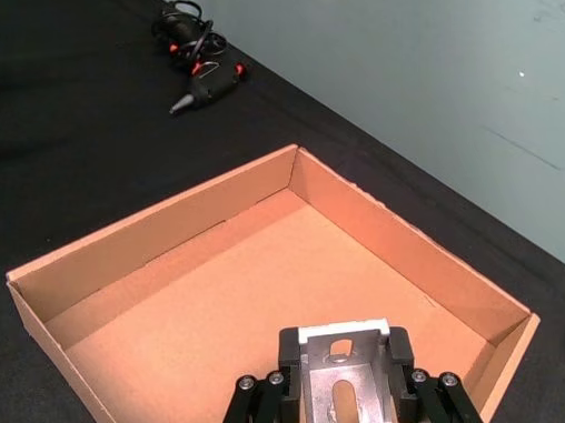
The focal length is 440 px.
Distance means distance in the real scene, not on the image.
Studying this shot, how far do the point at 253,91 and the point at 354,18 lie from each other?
1.182ft

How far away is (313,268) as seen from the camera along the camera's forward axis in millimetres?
297

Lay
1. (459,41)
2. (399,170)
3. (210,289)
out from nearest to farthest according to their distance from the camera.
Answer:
(210,289), (399,170), (459,41)

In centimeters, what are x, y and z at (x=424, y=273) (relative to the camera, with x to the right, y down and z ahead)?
(9.7, 4.2, 29.4)

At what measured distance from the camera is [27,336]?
23.0 cm

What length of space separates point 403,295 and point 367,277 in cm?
2.7

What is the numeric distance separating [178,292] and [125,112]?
0.196 meters

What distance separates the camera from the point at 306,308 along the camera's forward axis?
10.76 inches

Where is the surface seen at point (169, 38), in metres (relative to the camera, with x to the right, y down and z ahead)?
(-0.117, -0.181, 0.456)

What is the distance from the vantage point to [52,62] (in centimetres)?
42.0

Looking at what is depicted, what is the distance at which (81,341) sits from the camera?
23.3cm

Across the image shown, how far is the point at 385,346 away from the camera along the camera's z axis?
0.505 ft

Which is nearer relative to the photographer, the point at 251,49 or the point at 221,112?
the point at 221,112

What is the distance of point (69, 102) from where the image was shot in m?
0.379

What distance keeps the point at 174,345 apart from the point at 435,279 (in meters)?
0.170

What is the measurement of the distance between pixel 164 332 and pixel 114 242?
0.056 m

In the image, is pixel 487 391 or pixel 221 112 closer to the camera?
pixel 487 391

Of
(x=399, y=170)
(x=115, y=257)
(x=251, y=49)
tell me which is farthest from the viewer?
(x=251, y=49)

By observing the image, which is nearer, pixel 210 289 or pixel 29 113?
pixel 210 289

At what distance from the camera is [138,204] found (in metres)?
0.311

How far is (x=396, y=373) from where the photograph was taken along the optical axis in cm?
14.3

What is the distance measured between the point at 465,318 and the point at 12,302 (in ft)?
0.881

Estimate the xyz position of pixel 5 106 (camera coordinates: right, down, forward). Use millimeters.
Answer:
(-221, -85, 358)
